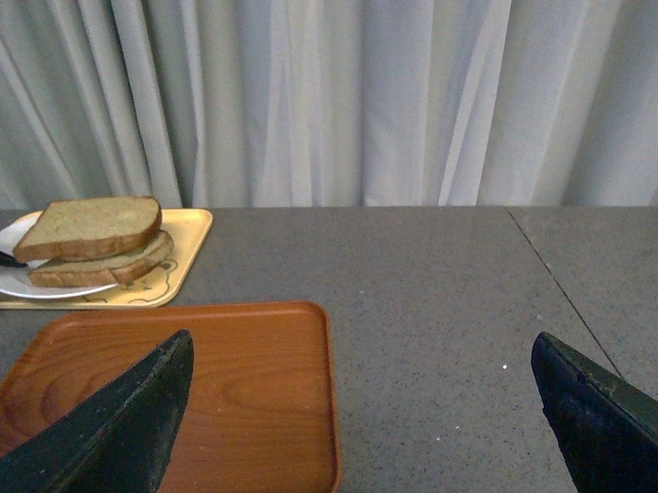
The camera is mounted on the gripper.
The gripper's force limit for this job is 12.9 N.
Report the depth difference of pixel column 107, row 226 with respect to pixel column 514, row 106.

Depth difference is -3.4 inches.

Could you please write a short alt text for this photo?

A grey tabletop with a brown tray and a sandwich on a plate, in front of pale curtains.

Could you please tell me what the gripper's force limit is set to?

12.9 N

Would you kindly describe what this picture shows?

Two dark, ridged gripper fingers reach in over a speckled grey surface that holds an empty brown tray and, at the far left, bread on a white plate and a yellow tray, with a light curtain behind.

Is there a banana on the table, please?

No, there isn't one in view.

